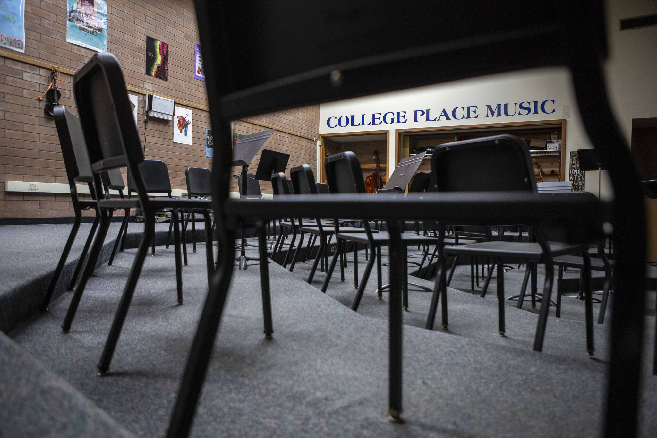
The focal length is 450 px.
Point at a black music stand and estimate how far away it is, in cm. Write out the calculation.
Pixel: (243, 161)
Edges: (240, 270), (250, 134)
Apparent span = sqrt((250 - 240)^2 + (270 - 134)^2) = 136 px
Real span: about 87.7 cm
Distance from the camera = focal length * real span / apparent span = 450 * 87.7 / 136 = 290.2 cm
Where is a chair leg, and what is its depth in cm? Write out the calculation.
Pixel: (395, 319)
Edges: (395, 220), (395, 417)
Apparent span = 417 - 220 = 197 px
Real span: about 40.7 cm
Distance from the camera = focal length * real span / apparent span = 450 * 40.7 / 197 = 93.0 cm
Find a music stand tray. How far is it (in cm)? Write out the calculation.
Pixel: (403, 173)
Edges: (385, 192), (425, 151)
Apparent span = sqrt((425 - 385)^2 + (192 - 151)^2) = 57 px
Real span: about 40.3 cm
Distance from the camera = focal length * real span / apparent span = 450 * 40.3 / 57 = 318.2 cm
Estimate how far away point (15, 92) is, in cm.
381.6
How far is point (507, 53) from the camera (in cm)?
61.2
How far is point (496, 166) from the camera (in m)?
1.60
